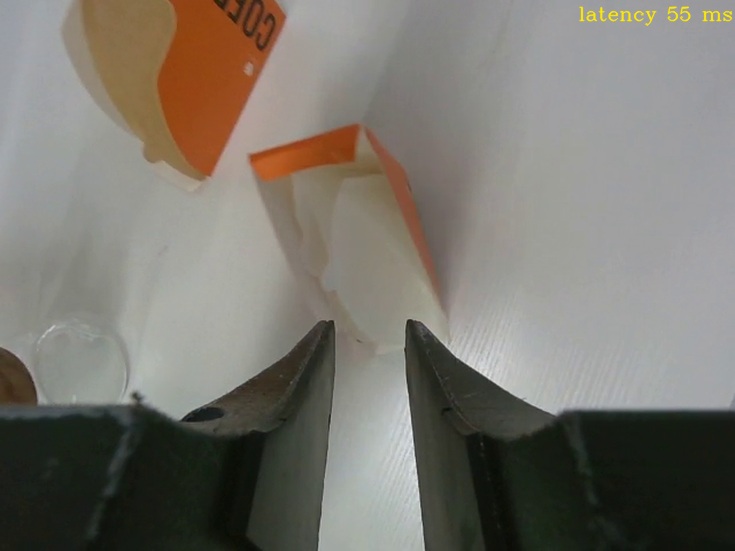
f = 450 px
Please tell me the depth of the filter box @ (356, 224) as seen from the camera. Approximately 0.215 m
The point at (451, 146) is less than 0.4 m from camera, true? Yes
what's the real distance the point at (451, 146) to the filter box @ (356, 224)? Approximately 0.135 m
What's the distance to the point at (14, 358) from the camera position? Approximately 0.257 m
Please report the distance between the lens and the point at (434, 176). Approximately 0.317 m
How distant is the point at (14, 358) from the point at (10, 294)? Approximately 0.145 m
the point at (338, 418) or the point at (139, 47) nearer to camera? The point at (139, 47)
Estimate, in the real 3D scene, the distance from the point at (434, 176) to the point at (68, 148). Approximately 0.290 m
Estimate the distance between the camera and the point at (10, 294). Approximately 0.366 m
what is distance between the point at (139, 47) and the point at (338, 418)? Approximately 0.274 m
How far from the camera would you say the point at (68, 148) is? Approximately 0.354 m
